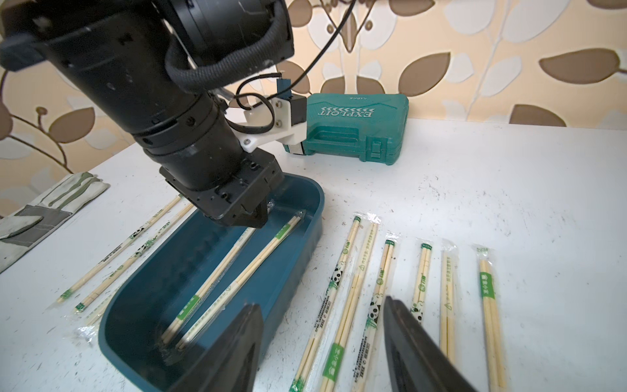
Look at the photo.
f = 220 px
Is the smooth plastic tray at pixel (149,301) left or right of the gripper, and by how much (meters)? 0.199 to the left
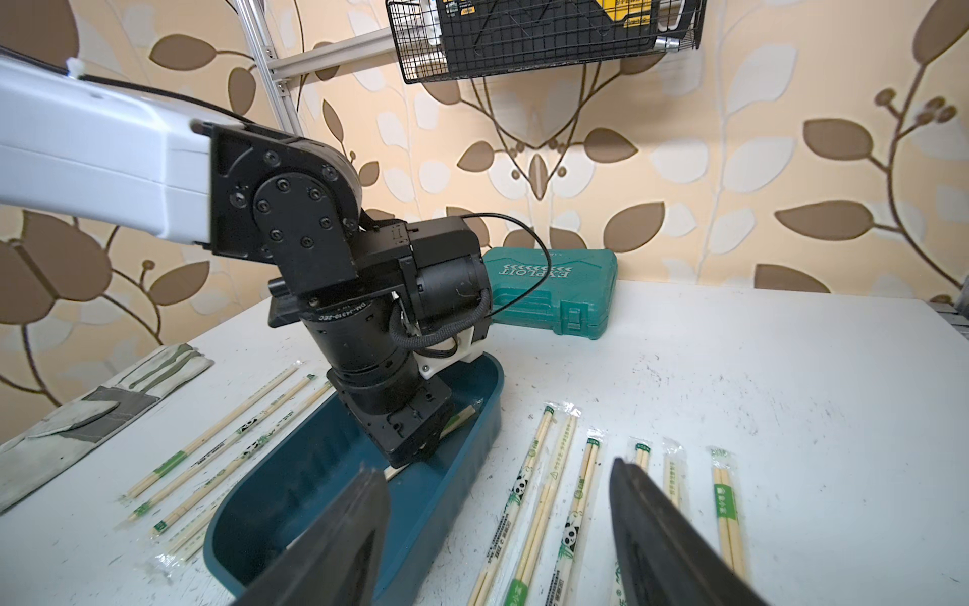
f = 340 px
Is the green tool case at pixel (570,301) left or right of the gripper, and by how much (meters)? 0.105 to the right
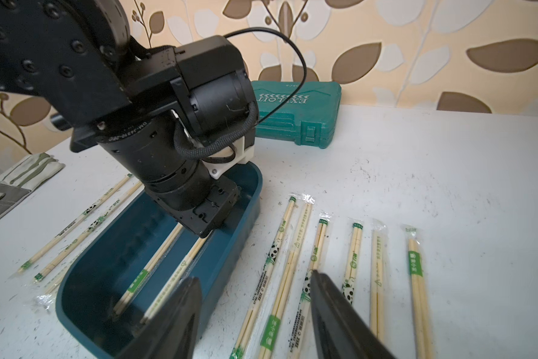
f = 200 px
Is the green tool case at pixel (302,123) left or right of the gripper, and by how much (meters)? 0.096 to the right
